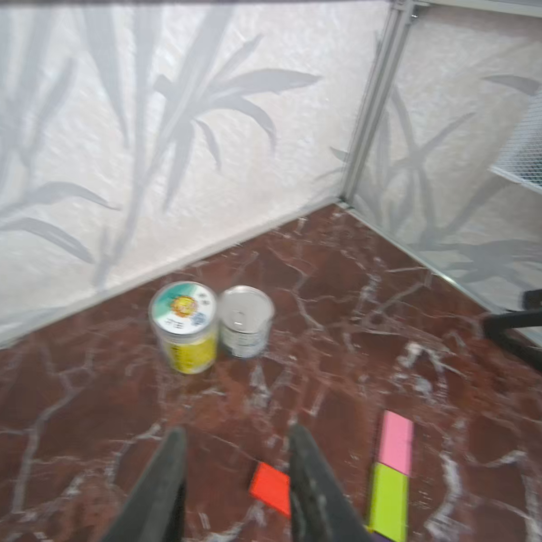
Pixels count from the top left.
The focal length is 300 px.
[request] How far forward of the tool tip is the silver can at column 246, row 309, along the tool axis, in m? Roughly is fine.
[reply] 0.28 m.
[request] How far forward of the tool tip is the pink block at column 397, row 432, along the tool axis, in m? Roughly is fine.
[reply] 0.18 m.
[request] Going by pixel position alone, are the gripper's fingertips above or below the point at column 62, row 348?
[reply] Below.
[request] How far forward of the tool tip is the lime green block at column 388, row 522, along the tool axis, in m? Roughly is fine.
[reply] 0.10 m.
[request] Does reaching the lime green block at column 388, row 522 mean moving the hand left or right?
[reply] Right.
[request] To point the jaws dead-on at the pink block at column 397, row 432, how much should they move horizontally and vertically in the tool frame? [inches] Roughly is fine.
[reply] Right 8 in, down 9 in.
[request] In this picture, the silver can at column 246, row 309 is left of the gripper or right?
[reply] Right.
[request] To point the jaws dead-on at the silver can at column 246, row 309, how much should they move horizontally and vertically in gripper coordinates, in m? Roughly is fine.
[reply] Right 0.01 m, down 0.14 m.
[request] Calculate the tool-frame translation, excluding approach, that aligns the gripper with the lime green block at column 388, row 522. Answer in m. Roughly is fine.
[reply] Right 0.15 m, down 0.26 m.
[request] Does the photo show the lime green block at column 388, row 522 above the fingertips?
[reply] No.
